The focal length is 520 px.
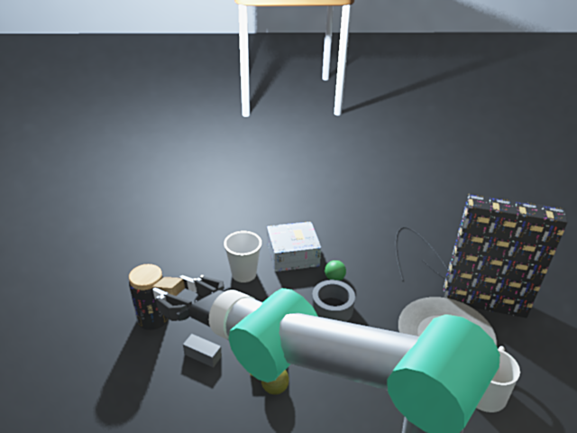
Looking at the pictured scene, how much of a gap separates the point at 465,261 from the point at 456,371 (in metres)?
0.706

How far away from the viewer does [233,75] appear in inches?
97.27

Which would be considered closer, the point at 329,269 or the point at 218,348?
the point at 218,348

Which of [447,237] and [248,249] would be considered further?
[447,237]

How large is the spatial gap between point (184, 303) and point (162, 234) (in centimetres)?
66.9

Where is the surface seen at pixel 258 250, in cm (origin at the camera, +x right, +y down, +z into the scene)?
(-7.5, 8.4, 128.5)

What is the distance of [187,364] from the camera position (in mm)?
1125

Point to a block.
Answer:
(170, 285)

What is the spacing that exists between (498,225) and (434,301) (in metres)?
0.257

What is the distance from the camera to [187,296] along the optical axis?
1.290 meters

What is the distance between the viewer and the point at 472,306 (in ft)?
4.186

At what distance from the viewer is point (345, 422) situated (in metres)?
1.022

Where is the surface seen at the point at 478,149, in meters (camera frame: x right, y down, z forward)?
(0.705, -0.250, 1.934)

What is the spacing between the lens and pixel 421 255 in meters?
1.435

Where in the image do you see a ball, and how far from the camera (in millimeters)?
(335, 271), 1310 millimeters

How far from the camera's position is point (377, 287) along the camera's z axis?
133.1cm

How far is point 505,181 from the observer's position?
69.06 inches

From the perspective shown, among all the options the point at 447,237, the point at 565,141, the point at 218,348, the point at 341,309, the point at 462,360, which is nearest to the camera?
the point at 462,360

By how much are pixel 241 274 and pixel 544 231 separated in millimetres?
705
